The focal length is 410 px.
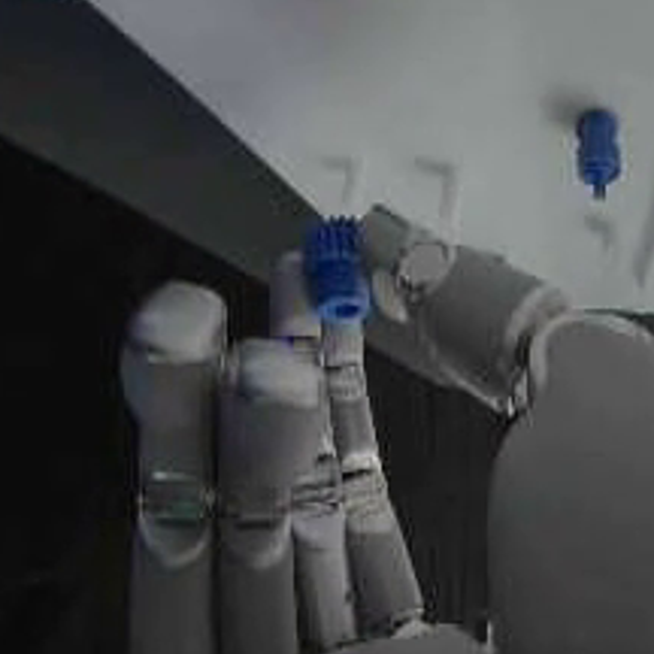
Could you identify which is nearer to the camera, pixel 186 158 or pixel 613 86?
pixel 613 86

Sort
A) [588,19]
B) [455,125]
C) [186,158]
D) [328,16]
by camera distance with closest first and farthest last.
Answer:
[588,19] < [328,16] < [455,125] < [186,158]

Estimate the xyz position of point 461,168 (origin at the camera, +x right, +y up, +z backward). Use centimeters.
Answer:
(5.0, 5.1, -15.0)

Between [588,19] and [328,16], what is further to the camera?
[328,16]

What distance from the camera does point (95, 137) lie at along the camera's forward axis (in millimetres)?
186

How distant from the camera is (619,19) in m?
0.07

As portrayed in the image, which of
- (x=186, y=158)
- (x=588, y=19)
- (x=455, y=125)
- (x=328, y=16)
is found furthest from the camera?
(x=186, y=158)

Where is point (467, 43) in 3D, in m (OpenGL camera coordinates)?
(0.035, 0.064, -0.100)

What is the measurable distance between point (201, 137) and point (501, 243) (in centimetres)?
15.1

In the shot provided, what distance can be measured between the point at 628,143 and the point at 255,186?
169mm

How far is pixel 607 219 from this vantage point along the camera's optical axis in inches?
5.80

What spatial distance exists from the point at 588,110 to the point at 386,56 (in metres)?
0.06

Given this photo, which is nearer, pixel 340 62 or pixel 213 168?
pixel 340 62

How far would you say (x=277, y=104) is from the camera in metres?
0.14

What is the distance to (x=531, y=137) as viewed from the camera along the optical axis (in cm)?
12.3

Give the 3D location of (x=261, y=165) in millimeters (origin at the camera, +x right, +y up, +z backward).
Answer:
(-32, 61, -190)

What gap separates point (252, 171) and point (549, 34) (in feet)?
0.47

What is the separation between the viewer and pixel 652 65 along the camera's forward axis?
7.9cm

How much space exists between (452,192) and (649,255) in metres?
0.10

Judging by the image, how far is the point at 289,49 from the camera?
119 mm

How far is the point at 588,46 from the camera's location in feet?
0.28

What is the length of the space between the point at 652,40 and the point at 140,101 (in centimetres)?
17.8

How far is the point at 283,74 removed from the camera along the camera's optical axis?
0.13 m
